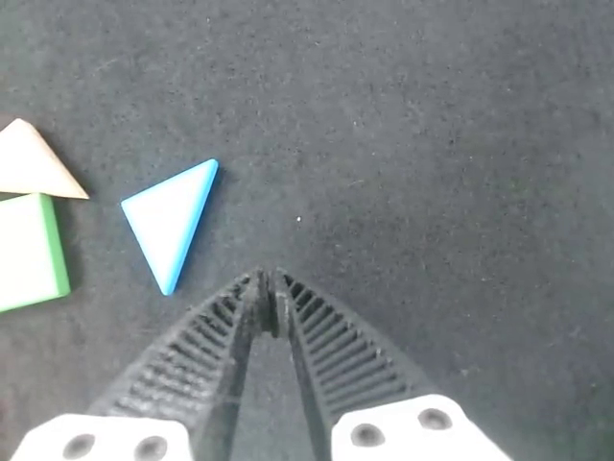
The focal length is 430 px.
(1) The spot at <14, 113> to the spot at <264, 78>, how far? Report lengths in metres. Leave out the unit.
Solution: 0.091
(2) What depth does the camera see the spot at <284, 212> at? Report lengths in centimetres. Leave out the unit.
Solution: 15.1
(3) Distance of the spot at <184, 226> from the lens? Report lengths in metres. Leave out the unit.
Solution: 0.145
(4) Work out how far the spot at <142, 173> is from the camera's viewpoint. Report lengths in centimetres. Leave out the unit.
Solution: 15.4
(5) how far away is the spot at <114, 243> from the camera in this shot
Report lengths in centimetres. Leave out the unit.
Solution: 15.2
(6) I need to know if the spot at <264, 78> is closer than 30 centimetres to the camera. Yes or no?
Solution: yes
